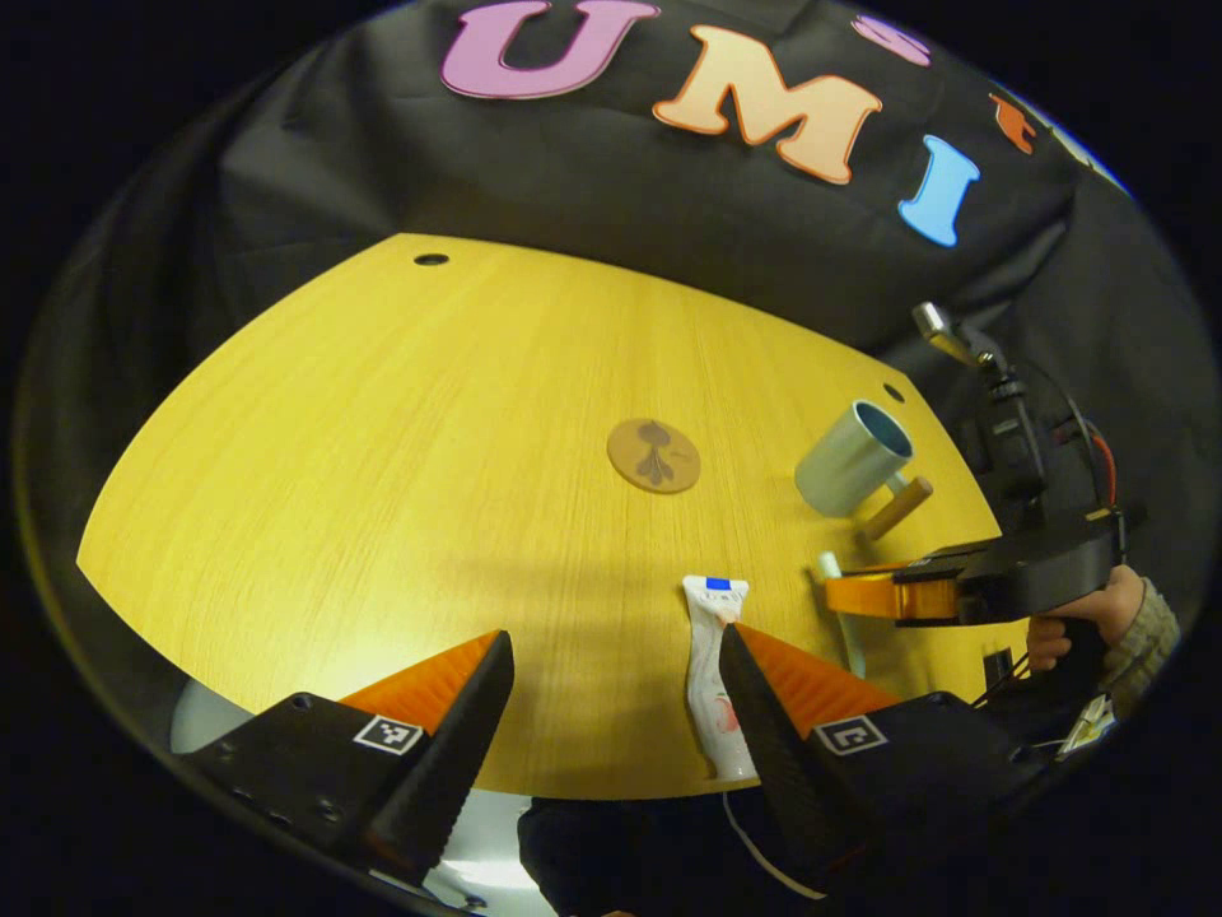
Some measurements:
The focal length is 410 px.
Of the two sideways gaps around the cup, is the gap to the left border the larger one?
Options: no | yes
yes
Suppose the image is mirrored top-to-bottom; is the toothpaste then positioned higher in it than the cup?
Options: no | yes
yes
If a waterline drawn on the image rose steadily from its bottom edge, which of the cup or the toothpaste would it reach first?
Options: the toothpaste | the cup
the toothpaste
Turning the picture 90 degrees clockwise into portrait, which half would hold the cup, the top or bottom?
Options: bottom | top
bottom
